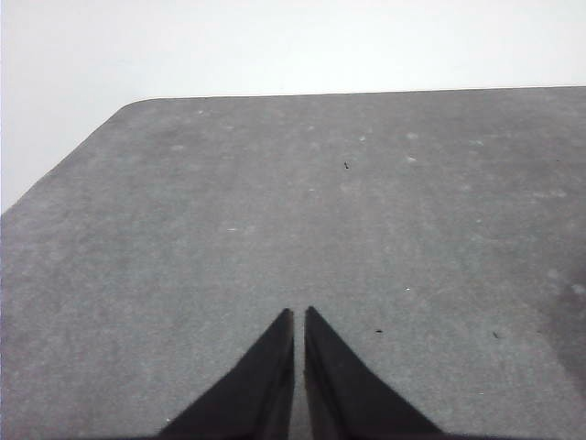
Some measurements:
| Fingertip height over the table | 11.7 cm |
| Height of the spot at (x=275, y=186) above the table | 0.0 cm |
